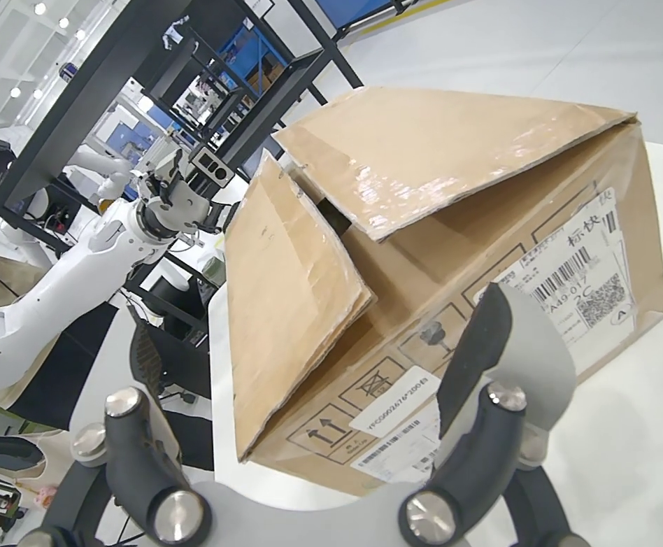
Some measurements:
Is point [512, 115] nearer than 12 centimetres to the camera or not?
no
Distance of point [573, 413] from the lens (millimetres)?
222 millimetres
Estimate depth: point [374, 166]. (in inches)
8 inches
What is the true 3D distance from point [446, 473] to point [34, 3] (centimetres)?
604 centimetres
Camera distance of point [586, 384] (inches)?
9 inches
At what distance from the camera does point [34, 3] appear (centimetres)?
361 centimetres
